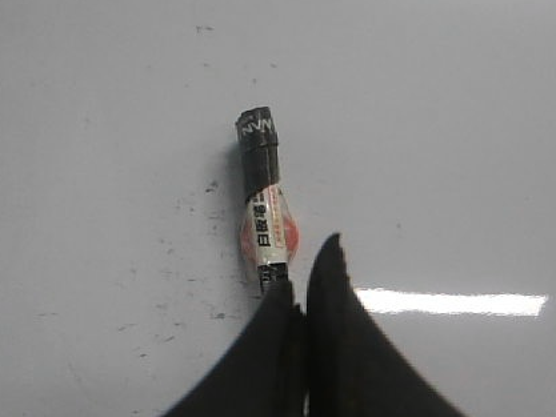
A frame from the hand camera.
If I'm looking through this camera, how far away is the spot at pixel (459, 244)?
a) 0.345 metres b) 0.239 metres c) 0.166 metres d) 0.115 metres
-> a
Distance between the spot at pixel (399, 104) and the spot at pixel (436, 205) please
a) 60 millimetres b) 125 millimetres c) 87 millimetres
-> a
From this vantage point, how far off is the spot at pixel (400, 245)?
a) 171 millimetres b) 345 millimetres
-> b
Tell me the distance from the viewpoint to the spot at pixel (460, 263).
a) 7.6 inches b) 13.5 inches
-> b
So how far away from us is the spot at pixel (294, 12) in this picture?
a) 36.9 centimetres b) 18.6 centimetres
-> a
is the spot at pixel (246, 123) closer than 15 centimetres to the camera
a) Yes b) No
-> b
